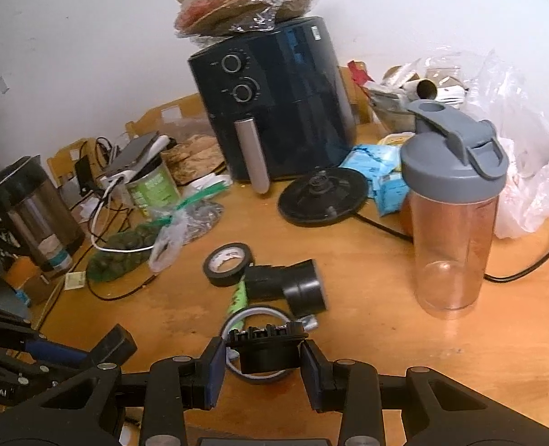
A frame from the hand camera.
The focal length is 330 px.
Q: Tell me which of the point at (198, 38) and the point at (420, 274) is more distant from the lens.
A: The point at (198, 38).
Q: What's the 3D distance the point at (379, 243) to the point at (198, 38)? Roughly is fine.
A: 487 millimeters.
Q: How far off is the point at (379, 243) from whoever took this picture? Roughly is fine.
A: 434 millimeters.
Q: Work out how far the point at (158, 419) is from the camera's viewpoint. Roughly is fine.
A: 59 millimeters.
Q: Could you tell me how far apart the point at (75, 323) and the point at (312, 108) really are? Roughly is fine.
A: 545 millimeters.
